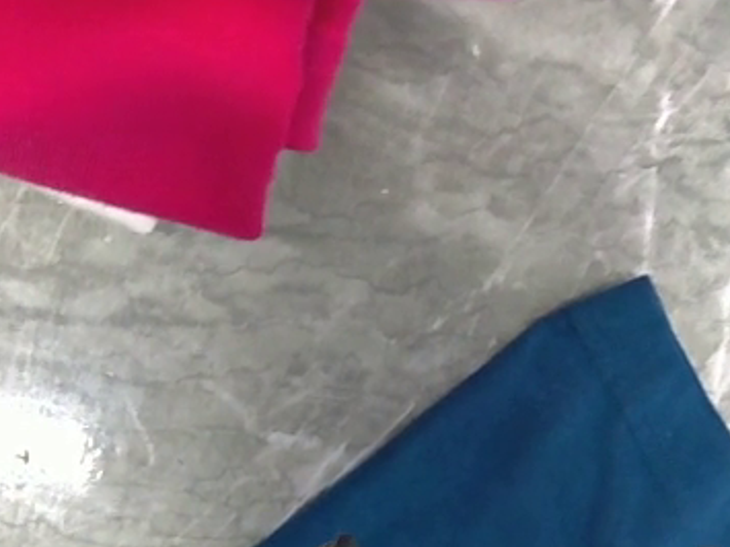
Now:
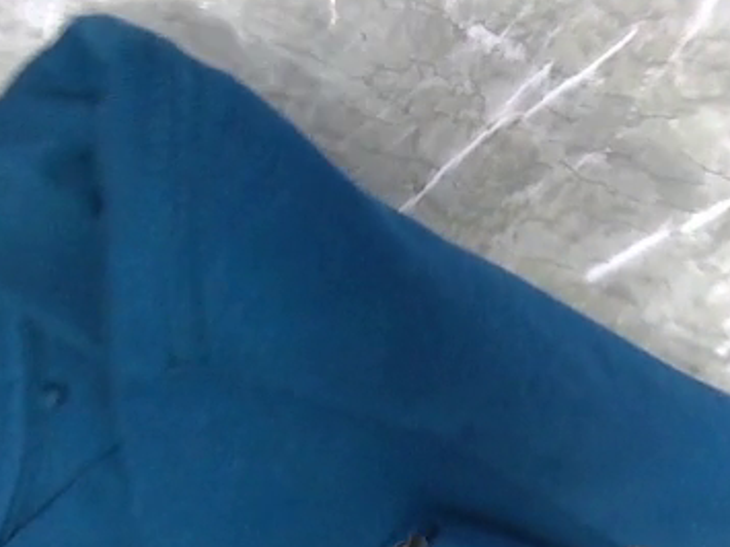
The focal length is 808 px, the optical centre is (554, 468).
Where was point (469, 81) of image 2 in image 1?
[276, 472]
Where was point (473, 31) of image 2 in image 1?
[273, 438]
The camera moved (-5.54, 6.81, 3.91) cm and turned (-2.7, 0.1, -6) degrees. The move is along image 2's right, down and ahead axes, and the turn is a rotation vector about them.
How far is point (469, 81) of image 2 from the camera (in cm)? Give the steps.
Match in image 1: (276, 472)
Lens distortion: small
Without the rotation = (276, 472) rotated by (2.7, -0.1, 6) degrees = (277, 405)
Shift in y = 405 − 81 = 324 px
Pixels from centre = 405 − 468 = -63 px
Depth = (focal length × move down − pixels from centre × move ahead) ÷ shift = (808 × 6.81 − (-63) × 3.91) ÷ 324 = (5502.48 − (-246.33)) ÷ 324 = 5748.81 ÷ 324 = 17.7 cm
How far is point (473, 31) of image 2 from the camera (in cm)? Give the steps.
Match in image 1: (273, 438)
Lens distortion: small
Without the rotation = (273, 438) rotated by (2.7, -0.1, 6) degrees = (277, 370)
Shift in y = 370 − 31 = 339 px
Pixels from centre = 370 − 468 = -98 px
Depth = (focal length × move down − pixels from centre × move ahead) ÷ shift = (808 × 6.81 − (-98) × 3.91) ÷ 339 = (5502.48 − (-383.18)) ÷ 339 = 5885.66 ÷ 339 = 17.4 cm
